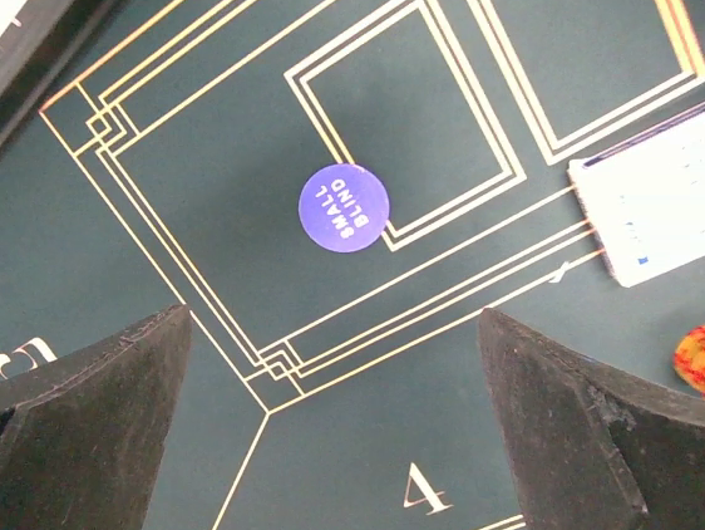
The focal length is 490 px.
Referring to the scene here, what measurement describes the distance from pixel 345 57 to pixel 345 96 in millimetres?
18

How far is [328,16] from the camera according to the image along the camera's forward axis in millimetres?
232

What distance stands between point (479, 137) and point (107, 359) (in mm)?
205

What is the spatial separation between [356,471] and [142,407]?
0.24 m

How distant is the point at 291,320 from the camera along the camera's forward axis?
0.29 m

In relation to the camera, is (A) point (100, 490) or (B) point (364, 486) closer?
(A) point (100, 490)

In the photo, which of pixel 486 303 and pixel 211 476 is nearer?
pixel 486 303

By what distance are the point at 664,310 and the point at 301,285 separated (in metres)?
0.20

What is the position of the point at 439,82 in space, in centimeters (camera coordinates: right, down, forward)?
(4.3, -8.9, 24.0)

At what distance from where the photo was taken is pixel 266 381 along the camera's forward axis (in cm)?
30.7

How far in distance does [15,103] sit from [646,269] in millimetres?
332

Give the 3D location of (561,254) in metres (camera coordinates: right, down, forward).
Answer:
(0.113, -0.006, 0.267)

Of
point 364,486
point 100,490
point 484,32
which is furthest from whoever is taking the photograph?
point 364,486

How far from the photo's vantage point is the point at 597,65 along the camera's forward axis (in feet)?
0.77

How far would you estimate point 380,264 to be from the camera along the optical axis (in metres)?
0.28

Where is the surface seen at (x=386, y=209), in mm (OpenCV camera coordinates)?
(18, -30, 260)

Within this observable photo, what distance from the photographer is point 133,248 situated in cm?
28.0

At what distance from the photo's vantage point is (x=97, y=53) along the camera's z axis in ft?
0.80

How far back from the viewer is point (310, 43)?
0.24 meters

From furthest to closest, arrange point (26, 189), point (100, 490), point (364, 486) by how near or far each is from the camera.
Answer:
point (364, 486) → point (26, 189) → point (100, 490)

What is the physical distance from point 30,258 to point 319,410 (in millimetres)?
198

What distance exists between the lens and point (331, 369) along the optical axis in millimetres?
301
